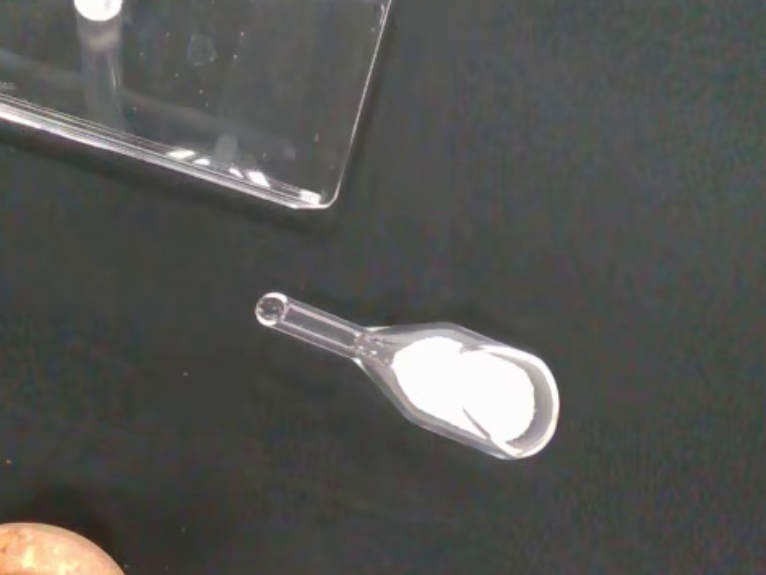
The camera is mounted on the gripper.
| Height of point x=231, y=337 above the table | 0 mm. |
